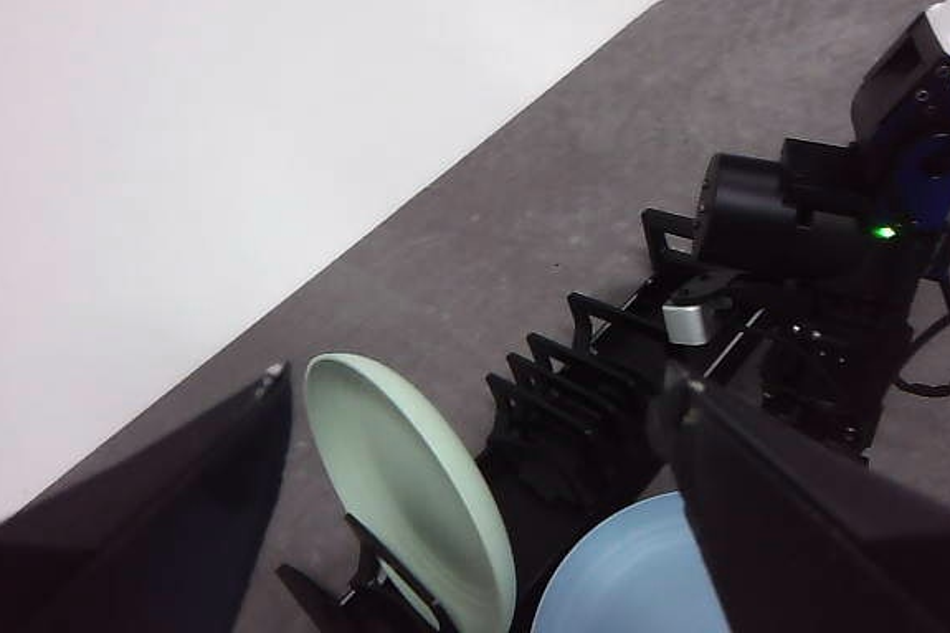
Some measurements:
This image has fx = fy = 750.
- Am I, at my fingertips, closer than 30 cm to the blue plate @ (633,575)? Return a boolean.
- False
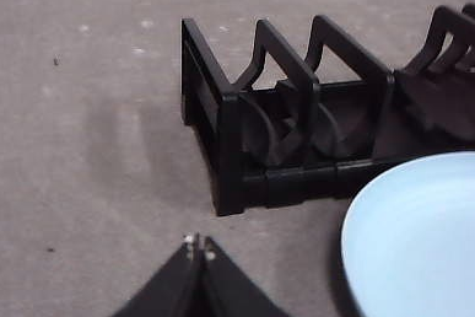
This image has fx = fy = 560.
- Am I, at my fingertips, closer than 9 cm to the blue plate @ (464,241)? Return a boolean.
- False
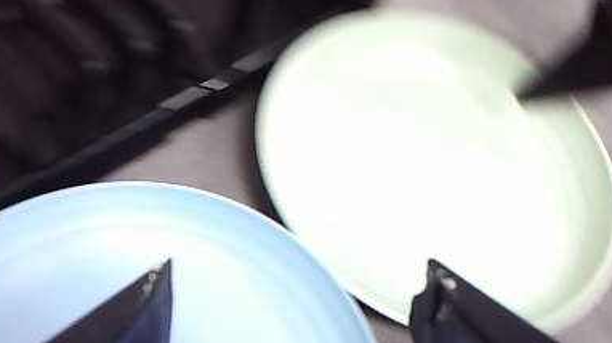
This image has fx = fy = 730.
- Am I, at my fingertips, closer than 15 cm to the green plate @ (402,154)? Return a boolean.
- False
